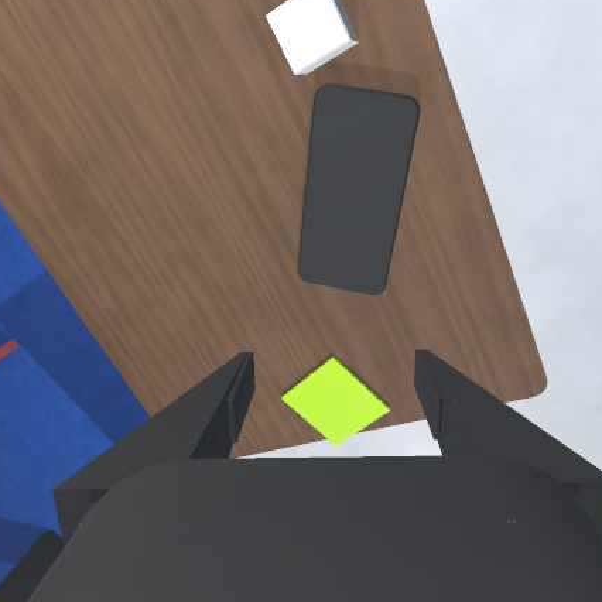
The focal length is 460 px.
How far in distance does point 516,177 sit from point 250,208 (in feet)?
0.680

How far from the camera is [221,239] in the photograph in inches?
15.90

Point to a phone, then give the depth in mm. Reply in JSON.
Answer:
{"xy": [355, 185], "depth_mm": 342}

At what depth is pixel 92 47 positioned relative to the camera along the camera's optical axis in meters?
0.357

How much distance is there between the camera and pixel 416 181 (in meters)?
0.337

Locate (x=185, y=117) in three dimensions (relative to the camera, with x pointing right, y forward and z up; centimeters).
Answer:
(-8.9, 36.2, 14.3)

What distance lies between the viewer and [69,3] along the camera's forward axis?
34.6 centimetres

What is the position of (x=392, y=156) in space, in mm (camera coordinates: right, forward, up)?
(66, 325, 105)

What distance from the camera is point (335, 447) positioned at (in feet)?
1.580

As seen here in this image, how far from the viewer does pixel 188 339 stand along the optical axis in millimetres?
465

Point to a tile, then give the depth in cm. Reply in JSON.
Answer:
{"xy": [335, 402], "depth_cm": 45.0}

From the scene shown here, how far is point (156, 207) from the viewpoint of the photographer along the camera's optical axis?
1.332ft

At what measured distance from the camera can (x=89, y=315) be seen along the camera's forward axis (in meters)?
0.484

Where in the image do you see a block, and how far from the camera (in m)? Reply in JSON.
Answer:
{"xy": [313, 27], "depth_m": 0.279}
